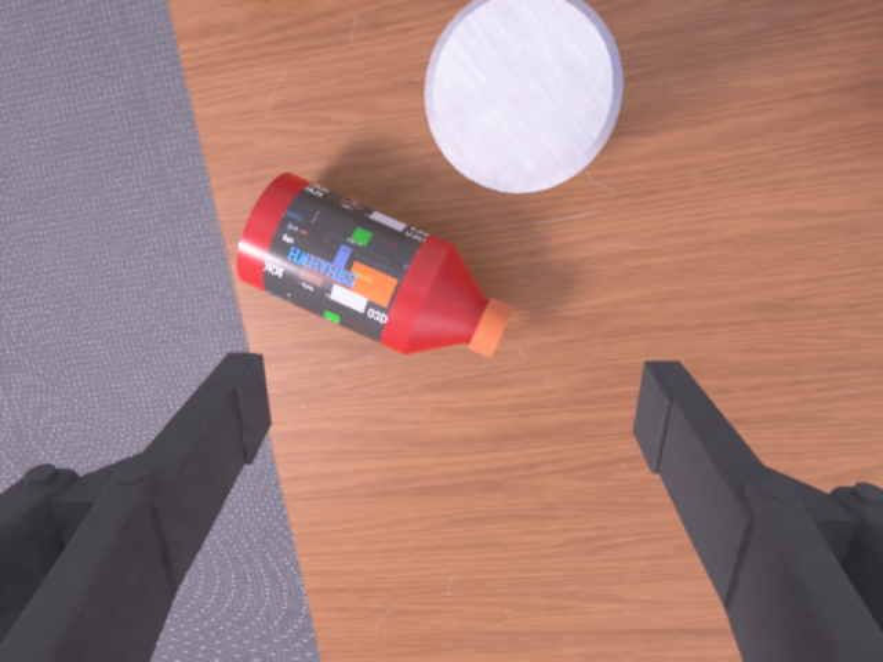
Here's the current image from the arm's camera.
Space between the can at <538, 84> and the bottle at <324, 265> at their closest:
3.8 cm
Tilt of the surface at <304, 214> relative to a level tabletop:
40°
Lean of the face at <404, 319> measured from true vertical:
80°
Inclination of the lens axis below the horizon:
73°
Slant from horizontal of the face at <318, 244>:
19°
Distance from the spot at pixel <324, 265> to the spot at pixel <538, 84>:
13.4 cm
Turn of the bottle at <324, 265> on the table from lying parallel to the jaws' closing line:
22°
